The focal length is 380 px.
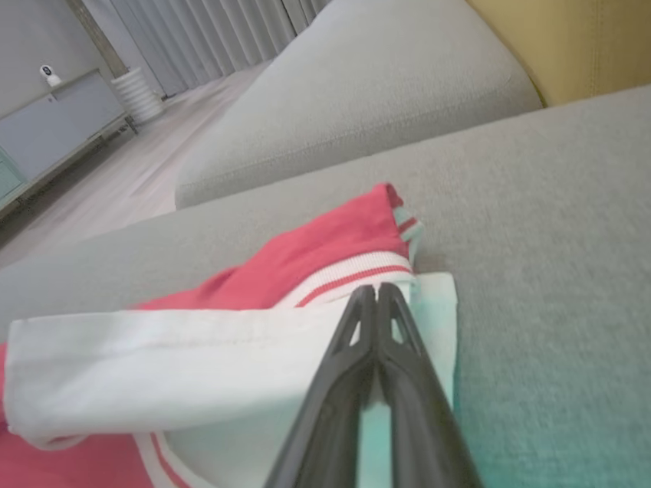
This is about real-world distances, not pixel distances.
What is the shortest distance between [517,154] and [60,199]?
2710mm

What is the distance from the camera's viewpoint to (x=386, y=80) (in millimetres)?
534

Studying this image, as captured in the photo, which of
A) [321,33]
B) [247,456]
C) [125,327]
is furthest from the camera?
[321,33]

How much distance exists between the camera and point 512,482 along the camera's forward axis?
99 mm

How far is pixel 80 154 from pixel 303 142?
9.220 ft

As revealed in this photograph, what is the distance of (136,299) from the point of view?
0.875 ft

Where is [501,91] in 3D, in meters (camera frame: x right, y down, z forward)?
(0.214, -0.187, 0.449)

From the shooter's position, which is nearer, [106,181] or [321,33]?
[321,33]

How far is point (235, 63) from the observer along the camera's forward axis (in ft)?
12.039

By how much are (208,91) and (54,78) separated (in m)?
1.061

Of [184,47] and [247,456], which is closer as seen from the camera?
[247,456]

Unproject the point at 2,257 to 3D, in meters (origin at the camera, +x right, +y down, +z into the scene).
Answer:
(-1.507, 0.068, 1.919)

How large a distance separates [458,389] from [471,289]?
4.7 cm

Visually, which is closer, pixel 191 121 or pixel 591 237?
pixel 591 237

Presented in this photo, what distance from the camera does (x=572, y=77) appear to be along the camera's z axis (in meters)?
0.394

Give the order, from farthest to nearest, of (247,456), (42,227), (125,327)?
1. (42,227)
2. (125,327)
3. (247,456)

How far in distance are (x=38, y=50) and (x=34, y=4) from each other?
361mm

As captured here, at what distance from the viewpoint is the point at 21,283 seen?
0.414 meters

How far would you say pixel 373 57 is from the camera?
632 mm

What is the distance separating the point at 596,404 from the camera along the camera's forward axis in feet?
0.341

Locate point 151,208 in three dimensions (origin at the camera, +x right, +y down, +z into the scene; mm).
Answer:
(-697, -140, 1634)

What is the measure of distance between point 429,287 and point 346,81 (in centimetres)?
49.8

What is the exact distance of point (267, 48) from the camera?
11.622 feet
